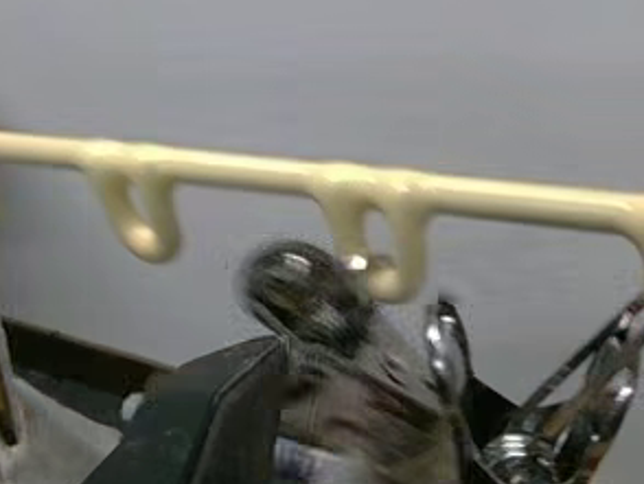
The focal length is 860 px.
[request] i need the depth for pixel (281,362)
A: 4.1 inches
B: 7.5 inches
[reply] A
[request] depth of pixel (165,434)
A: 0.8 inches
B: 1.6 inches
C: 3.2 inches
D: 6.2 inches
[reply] C
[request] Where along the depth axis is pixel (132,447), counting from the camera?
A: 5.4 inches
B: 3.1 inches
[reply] B
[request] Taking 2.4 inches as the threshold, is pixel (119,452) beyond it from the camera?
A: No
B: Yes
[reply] B
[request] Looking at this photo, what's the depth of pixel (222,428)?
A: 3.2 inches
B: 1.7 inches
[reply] A
